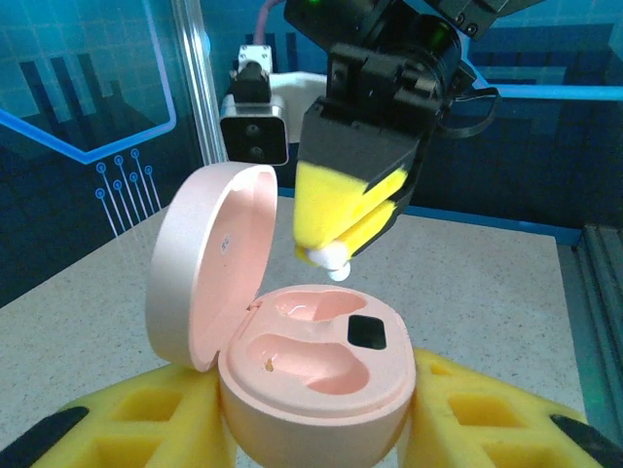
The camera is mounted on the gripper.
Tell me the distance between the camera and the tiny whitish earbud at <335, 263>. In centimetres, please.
18.4 centimeters

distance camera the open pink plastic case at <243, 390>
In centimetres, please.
6.9 centimeters

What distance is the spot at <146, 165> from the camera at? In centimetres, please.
71.7 centimeters

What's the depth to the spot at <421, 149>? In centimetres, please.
20.2 centimeters

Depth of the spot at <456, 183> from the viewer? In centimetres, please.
67.1 centimeters

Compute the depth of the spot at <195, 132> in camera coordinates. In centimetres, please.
81.7 centimeters

